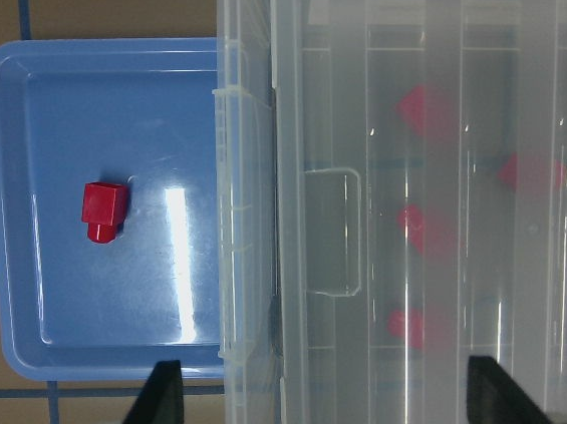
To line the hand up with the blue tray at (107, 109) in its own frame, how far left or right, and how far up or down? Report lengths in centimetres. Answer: 19.1 cm left; 11.6 cm up
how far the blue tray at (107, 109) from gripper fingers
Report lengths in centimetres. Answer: 39.0 cm
